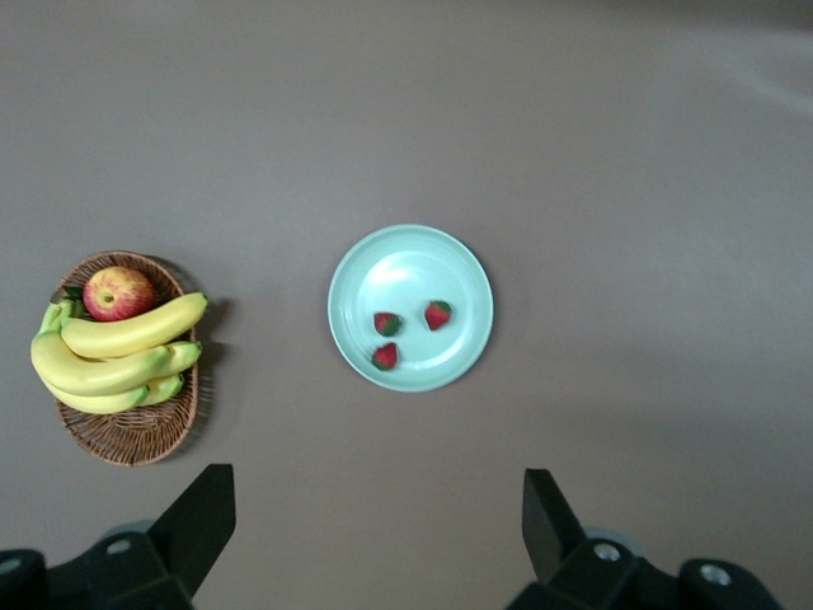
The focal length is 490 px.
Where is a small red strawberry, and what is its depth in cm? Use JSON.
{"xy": [385, 356], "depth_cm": 59.4}
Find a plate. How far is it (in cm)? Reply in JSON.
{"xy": [402, 267], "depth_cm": 60.3}
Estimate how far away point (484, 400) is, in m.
0.61
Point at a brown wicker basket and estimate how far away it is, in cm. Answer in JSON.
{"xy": [136, 437], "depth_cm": 65.3}
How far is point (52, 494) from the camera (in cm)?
68.9
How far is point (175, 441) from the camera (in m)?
0.62
